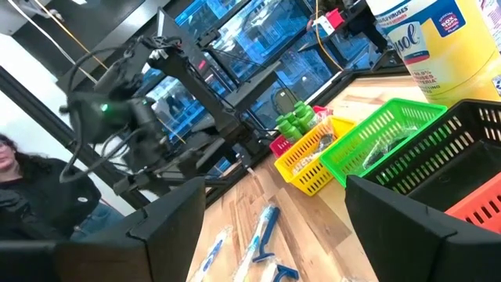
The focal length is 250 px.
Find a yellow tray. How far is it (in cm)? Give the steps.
Location: (314, 176)
Endpoints: (289, 182), (355, 124)
Size in pixels = sqrt((355 - 289)**2 + (182 - 124)**2) = 88 px
Real size ~ 15.2 cm
Depth = focal length * real size / size in pixels = 250 * 15.2 / 88 = 43.2 cm
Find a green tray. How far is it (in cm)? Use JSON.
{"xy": [402, 114], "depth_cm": 39.0}
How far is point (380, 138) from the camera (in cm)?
40.5
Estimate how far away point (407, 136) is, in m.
0.376
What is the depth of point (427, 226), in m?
0.063
